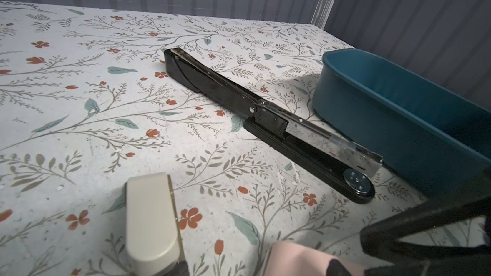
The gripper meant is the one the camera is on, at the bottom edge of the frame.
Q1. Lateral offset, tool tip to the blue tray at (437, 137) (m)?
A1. right: 0.175 metres

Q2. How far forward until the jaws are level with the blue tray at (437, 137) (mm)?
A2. 116 millimetres

